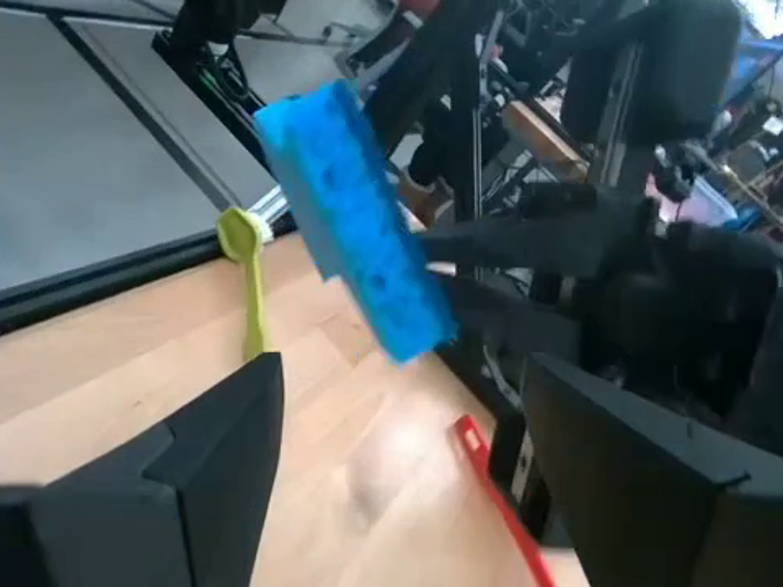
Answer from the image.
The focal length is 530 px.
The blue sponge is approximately 3.4 cm in width.
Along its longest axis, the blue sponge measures 8.9 cm.
